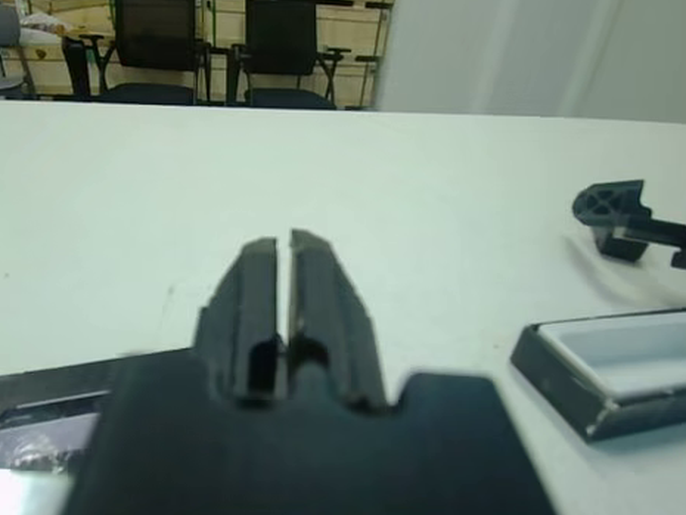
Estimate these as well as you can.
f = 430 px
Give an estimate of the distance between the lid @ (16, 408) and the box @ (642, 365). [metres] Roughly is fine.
I'd say 0.26 m.
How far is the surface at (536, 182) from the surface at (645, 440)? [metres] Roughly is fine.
Roughly 0.32 m in a straight line.
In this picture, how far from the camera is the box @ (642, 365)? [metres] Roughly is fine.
Approximately 0.22 m.
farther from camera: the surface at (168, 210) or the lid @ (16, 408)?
The surface at (168, 210) is deeper.
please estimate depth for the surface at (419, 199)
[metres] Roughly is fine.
The surface at (419, 199) sits about 0.38 m away.
